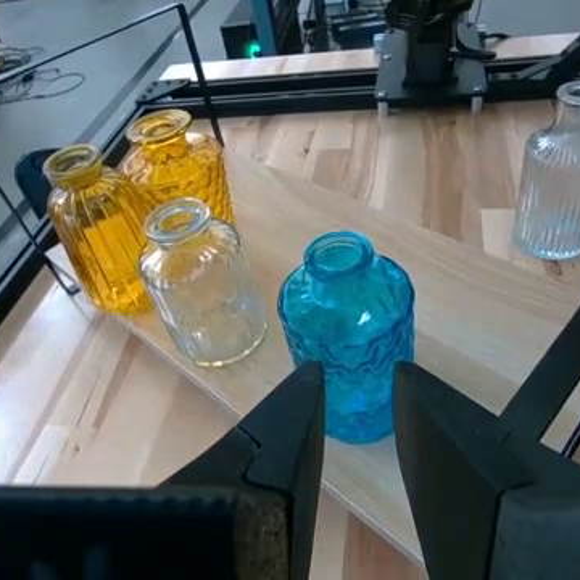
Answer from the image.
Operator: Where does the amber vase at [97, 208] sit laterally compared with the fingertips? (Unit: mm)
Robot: left by 149 mm
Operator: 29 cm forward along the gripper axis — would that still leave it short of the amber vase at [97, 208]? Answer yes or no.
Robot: no
